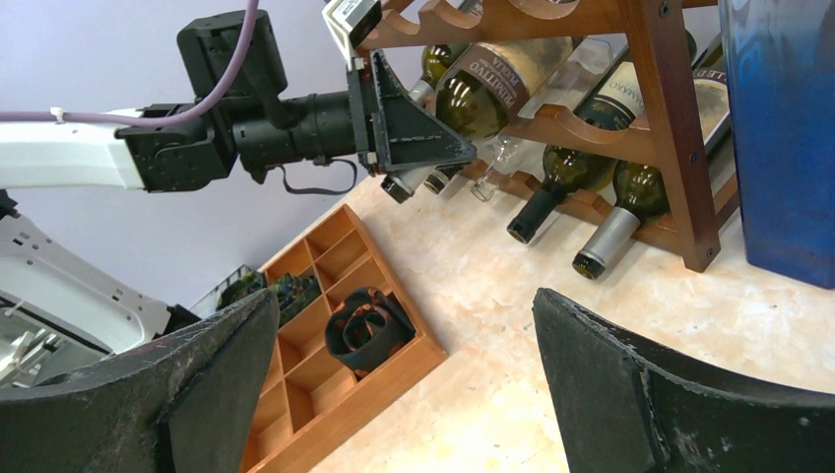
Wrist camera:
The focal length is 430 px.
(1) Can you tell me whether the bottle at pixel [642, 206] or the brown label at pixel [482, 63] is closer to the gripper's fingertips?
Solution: brown label
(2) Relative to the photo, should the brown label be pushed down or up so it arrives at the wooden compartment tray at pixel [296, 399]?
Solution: down
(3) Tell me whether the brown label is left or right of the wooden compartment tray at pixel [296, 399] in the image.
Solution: right
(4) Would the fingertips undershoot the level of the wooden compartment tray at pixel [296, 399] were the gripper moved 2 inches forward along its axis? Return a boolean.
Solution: True
